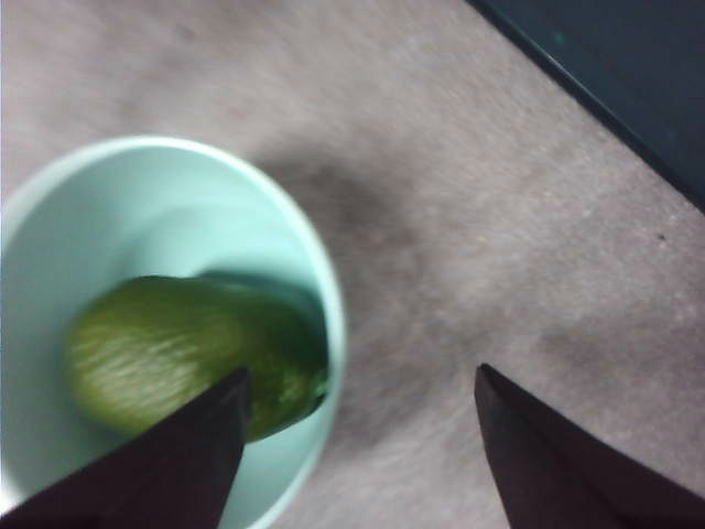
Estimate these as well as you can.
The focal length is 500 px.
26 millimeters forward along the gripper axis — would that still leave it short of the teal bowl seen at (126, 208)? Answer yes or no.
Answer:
Yes.
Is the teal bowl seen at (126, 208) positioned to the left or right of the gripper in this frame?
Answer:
Left.
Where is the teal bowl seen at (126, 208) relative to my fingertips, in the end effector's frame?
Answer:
80 millimeters to the left, then 28 millimeters up, then 59 millimeters forward.
